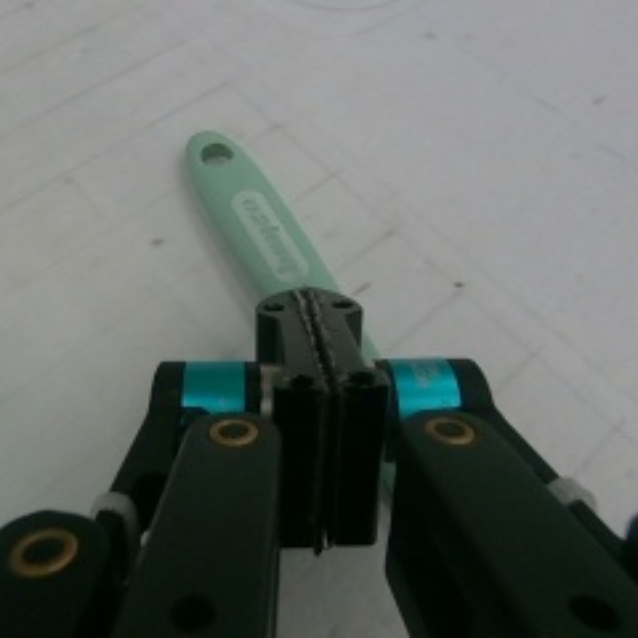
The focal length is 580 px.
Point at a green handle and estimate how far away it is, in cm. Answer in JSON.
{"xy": [259, 219], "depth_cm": 11.9}
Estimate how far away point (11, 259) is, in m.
0.120
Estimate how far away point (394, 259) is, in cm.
12.3
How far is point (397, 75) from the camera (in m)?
0.148
